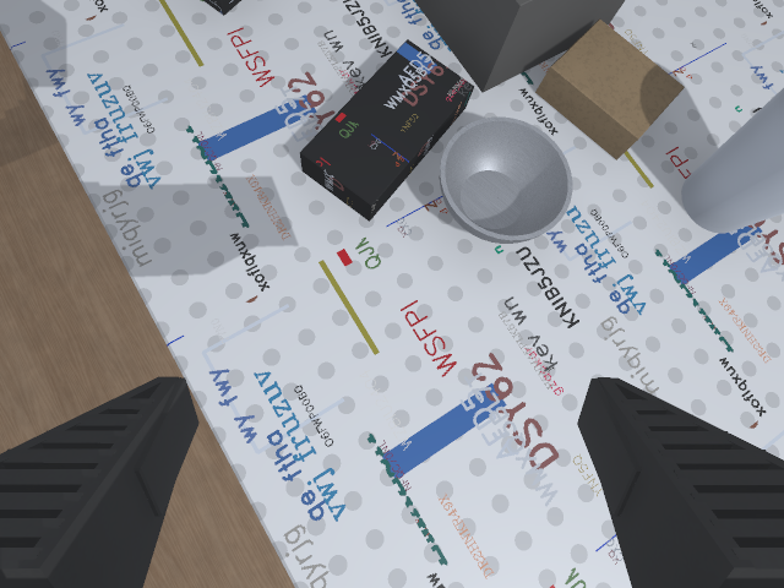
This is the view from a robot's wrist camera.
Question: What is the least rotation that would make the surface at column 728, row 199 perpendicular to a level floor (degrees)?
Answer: 6

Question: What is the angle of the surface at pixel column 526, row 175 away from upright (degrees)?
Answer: 42

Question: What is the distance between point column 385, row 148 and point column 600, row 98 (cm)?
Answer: 15

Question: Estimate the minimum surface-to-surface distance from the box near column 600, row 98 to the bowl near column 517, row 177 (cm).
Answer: 5

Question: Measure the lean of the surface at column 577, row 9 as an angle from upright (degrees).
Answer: 0

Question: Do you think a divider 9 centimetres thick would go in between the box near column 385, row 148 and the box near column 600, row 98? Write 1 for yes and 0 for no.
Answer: 0

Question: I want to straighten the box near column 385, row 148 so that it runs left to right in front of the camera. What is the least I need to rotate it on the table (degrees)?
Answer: 53

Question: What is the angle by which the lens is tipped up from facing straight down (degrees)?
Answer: 16

